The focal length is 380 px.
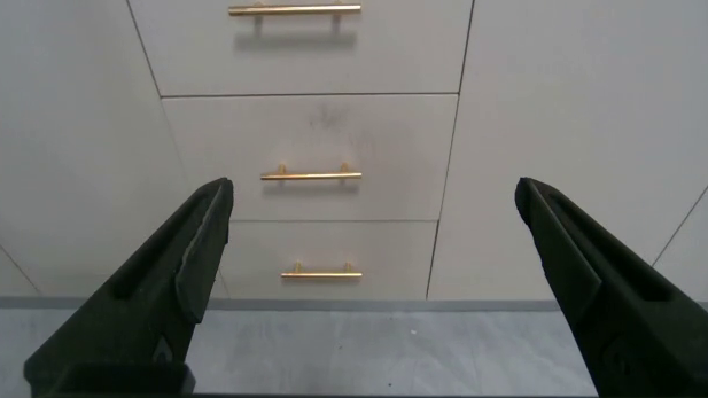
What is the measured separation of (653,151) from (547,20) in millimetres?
290

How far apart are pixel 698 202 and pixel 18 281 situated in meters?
1.354

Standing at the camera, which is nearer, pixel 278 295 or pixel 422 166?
pixel 422 166

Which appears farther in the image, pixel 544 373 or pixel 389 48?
pixel 544 373

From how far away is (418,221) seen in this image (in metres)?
0.667

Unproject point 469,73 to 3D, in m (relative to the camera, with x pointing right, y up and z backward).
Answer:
(0.152, 0.165, -0.492)

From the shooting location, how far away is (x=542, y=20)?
1.472 ft

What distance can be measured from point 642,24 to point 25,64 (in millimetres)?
784

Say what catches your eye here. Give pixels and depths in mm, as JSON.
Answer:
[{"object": "drawers", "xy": [311, 151], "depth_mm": 570}]

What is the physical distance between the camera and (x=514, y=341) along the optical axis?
74.2 centimetres

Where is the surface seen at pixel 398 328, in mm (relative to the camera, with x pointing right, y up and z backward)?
(92, -268, -774)

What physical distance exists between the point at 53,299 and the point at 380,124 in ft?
2.905

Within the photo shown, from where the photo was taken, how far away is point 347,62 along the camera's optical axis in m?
0.482

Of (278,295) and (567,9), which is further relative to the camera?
(278,295)

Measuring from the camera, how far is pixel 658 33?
1.498 ft

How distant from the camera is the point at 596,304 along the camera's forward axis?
0.282 feet

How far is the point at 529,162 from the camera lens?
1.911ft

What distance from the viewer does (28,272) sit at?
0.799 metres
